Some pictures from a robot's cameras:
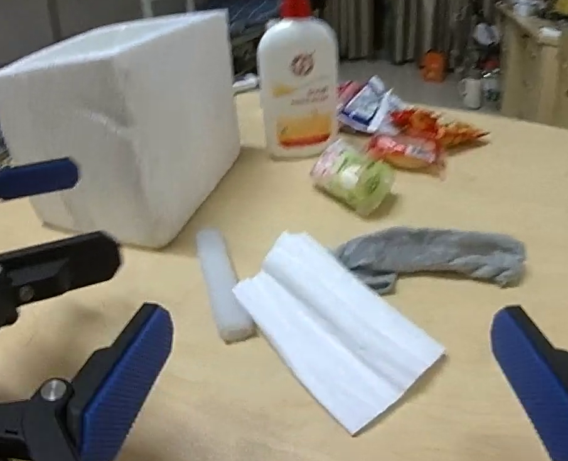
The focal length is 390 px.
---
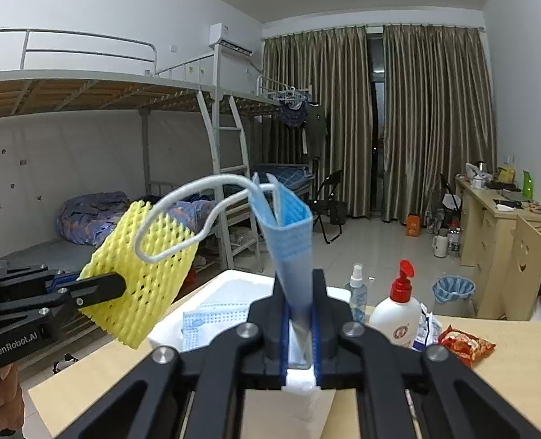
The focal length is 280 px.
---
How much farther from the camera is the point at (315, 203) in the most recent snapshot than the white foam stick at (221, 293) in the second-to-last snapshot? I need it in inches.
115.2

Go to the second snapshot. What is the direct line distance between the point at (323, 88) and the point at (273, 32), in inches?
53.6

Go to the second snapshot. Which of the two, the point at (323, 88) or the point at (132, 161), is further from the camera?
point at (323, 88)

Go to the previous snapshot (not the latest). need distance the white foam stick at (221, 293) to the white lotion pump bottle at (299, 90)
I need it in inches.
8.4

